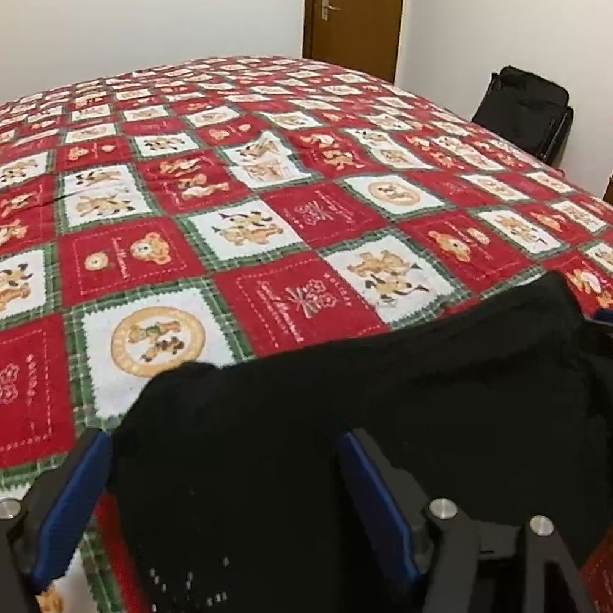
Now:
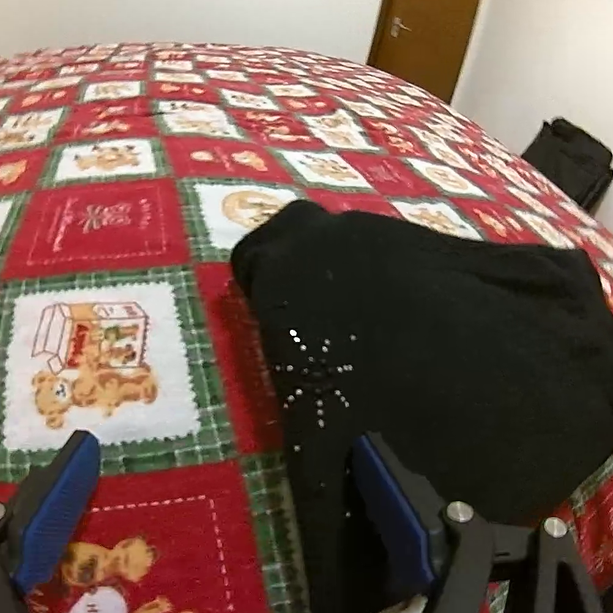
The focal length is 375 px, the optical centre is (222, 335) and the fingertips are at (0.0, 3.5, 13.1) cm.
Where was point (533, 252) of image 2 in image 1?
[499, 311]
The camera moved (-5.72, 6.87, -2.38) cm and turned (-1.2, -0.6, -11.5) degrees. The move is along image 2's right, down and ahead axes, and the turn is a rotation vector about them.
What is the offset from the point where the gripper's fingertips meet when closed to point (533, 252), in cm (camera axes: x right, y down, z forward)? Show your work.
Same point in image 1: (499, 311)
Lens distortion: too large to triangulate
Depth by eye ≈ 17.8 cm
Right of the camera ≈ 20.4 cm
Down from the camera ≈ -5.4 cm
From the fingertips = (right, down, depth) - fingertips = (20.4, -5.4, 17.8) - (0.0, 3.5, 13.1) = (20.4, -8.9, 4.7) cm
Is that point where the fingertips would close? no
